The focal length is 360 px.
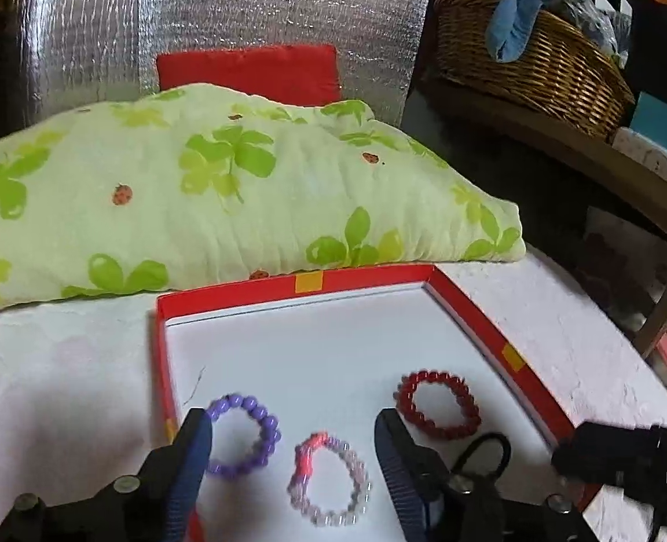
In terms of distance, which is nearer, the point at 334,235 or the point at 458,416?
the point at 458,416

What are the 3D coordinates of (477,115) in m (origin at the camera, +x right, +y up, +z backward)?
(0.341, 0.371, -0.729)

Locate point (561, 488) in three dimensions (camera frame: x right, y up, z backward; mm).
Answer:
(181, -151, -190)

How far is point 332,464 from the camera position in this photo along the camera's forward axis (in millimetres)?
185

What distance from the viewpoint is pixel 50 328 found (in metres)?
0.229

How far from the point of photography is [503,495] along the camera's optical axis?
18.3 centimetres

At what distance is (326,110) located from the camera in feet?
2.022

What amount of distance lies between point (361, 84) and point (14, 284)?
0.859 m

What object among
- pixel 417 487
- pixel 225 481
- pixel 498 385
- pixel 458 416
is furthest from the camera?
pixel 498 385

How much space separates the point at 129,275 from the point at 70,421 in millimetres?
134

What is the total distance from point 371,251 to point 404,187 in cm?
8.2

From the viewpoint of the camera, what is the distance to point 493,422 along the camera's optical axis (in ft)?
0.767

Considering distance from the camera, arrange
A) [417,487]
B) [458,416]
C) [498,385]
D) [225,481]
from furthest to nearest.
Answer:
[498,385]
[458,416]
[225,481]
[417,487]

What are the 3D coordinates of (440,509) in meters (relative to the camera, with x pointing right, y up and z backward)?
(0.027, -0.054, -0.066)

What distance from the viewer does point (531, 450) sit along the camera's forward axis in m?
0.218

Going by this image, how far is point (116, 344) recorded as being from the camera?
232 millimetres

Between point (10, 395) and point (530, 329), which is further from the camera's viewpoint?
point (530, 329)

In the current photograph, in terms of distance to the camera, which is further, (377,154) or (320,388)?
(377,154)

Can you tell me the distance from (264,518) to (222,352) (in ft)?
0.408

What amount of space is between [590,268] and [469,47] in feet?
1.909

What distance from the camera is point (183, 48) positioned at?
2.144ft

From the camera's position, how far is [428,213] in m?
0.394

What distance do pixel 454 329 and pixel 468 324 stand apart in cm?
1.5
